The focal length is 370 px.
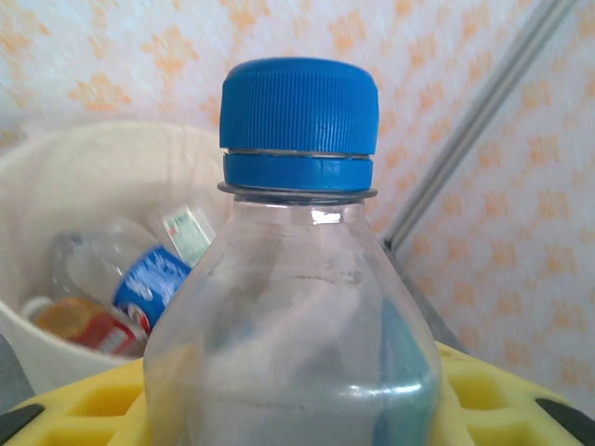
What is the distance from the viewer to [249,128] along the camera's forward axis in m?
0.07

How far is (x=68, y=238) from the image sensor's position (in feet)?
1.21

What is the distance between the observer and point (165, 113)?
44.3 centimetres

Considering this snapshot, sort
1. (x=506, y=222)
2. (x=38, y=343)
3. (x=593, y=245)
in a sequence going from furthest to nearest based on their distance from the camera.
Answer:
(x=506, y=222) → (x=593, y=245) → (x=38, y=343)

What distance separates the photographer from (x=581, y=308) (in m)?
0.58

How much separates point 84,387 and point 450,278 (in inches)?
32.15

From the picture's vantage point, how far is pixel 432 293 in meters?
0.83

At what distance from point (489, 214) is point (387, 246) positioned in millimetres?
251

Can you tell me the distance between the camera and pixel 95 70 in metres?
0.38

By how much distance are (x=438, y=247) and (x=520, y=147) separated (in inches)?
10.37

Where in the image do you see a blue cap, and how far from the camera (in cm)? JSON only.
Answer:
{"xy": [298, 115], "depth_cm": 6.5}

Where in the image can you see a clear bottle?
[298, 307]

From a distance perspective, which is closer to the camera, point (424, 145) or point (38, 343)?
point (38, 343)

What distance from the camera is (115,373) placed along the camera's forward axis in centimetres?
7.4

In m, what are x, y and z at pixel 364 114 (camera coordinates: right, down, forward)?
(0.014, -0.021, 0.070)

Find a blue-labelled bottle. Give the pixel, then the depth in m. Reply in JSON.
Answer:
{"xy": [150, 279], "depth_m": 0.265}

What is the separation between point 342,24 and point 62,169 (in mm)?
363

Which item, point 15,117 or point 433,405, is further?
point 15,117

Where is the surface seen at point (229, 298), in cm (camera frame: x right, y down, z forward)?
(-1.1, 1.3, 6.5)

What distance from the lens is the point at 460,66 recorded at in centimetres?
59.9
